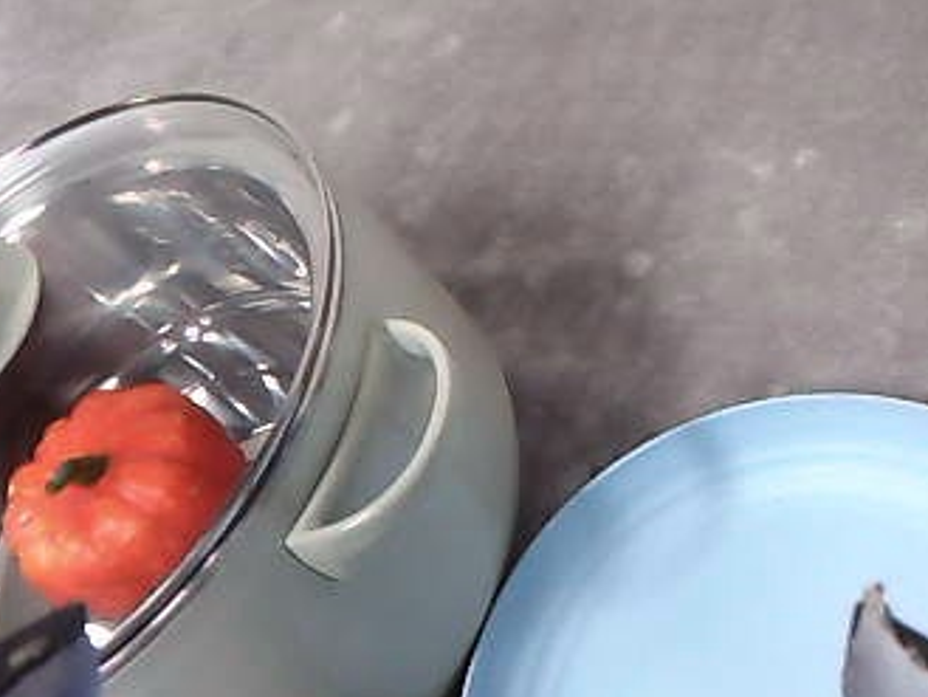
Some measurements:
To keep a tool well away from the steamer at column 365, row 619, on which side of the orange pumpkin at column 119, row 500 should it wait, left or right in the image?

Left

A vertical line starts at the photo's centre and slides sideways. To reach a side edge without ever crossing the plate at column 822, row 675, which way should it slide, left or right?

Left

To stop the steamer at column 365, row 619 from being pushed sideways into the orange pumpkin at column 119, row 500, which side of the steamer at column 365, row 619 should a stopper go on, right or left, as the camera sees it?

Left

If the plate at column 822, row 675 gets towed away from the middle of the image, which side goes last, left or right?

Left

